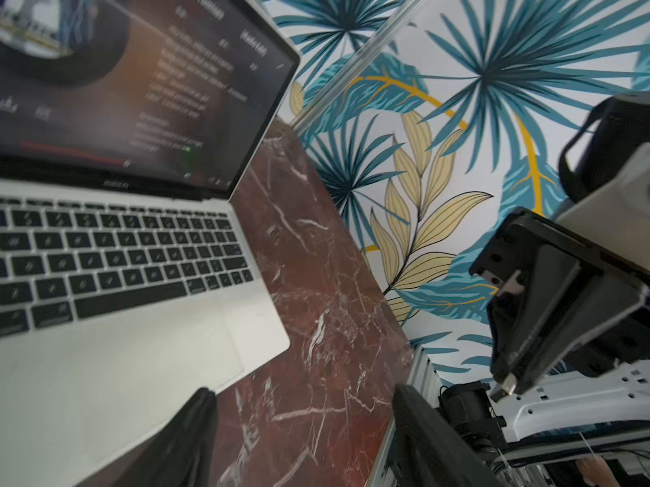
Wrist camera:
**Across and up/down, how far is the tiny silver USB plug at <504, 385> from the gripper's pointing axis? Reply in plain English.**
To line the gripper up with the tiny silver USB plug at <504, 385> in its own frame, it should move 4.1 in right and 1.5 in down.

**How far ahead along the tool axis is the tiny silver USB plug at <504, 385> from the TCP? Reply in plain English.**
The along-axis distance from the fingertips to the tiny silver USB plug at <504, 385> works out to 1.3 in.

